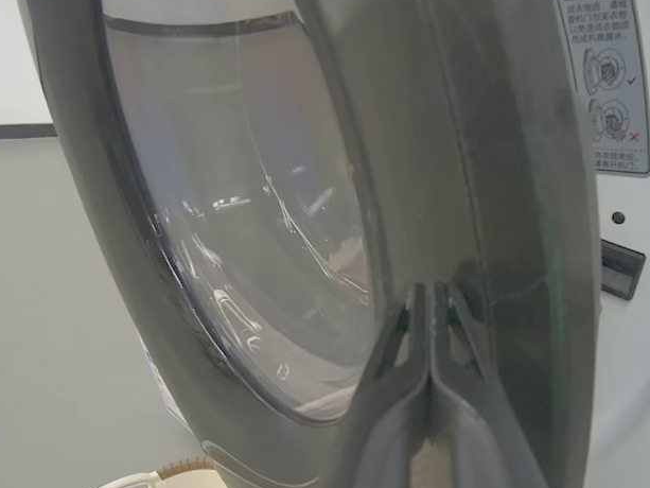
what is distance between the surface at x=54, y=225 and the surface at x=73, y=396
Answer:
roughly 47.7 cm
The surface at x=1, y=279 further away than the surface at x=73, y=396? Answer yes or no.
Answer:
yes
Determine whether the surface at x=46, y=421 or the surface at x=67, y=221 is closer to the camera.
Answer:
the surface at x=46, y=421
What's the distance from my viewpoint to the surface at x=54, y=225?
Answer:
roughly 110.6 cm
